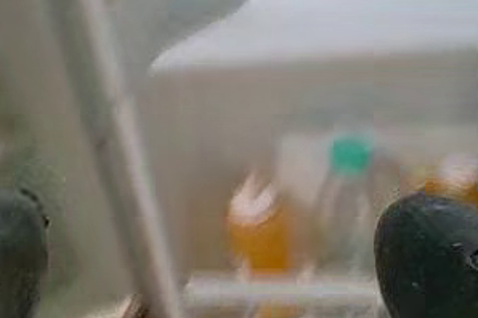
If my eyes are on the teal cap located at x=352, y=151 and I'm where the camera is, should I glance right or left to spot the white cap located at x=255, y=199?
Left.
In the horizontal range covered by the teal cap located at x=352, y=151 and the white cap located at x=255, y=199, is the teal cap located at x=352, y=151 at the left or right end?
Right.
Which side of the photo, top or bottom, should a crop start from so that the teal cap located at x=352, y=151 disappears before the white cap located at x=255, y=199?
Top.
